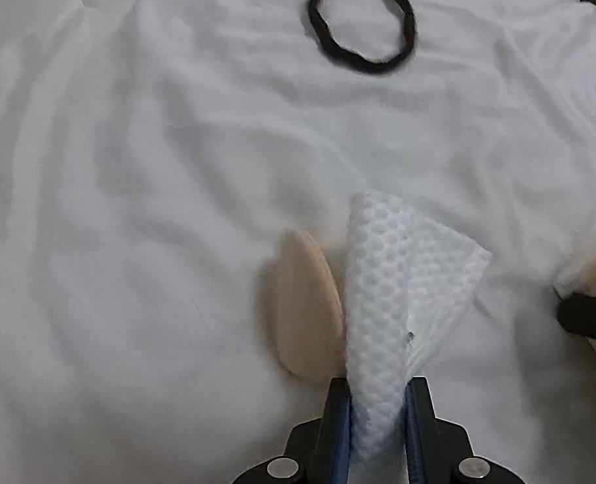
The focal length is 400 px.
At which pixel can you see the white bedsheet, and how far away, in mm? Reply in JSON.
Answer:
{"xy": [46, 241], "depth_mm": 137}

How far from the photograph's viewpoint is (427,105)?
169 millimetres

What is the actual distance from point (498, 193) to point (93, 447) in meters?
0.190

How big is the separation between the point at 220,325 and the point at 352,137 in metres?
0.090

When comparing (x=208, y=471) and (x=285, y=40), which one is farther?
(x=285, y=40)

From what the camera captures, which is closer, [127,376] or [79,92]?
[127,376]

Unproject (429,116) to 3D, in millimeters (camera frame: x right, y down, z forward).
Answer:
(56, -57, 167)

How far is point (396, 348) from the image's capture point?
0.340 ft

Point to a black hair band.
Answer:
(362, 23)

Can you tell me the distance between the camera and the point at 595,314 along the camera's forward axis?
0.122 m

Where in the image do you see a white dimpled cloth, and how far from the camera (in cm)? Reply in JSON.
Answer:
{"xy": [405, 293], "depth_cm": 10.9}

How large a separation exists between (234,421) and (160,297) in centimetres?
4.8

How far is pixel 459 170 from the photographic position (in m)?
0.159

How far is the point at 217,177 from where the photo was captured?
148 mm

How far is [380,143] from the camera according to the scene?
161 millimetres

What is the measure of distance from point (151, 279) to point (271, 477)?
8.6 cm

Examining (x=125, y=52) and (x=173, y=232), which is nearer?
(x=173, y=232)

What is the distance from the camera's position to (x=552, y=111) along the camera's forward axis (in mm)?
174

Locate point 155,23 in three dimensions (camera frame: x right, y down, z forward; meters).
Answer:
(-0.077, -0.112, 0.174)

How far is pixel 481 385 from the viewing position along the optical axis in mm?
131
